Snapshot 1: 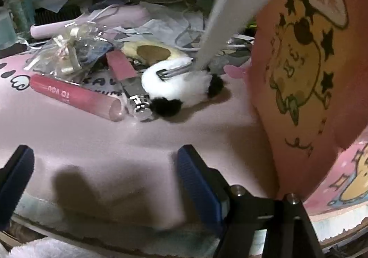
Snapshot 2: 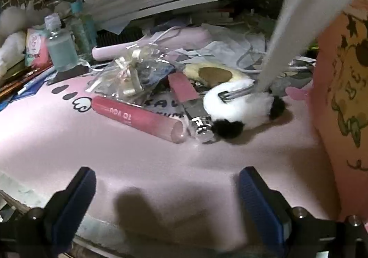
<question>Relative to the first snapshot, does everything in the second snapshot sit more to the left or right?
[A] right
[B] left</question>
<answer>[A]</answer>
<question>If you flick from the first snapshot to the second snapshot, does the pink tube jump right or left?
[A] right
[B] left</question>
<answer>[A]</answer>
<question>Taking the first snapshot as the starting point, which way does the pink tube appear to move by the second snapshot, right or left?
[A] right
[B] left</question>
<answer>[A]</answer>
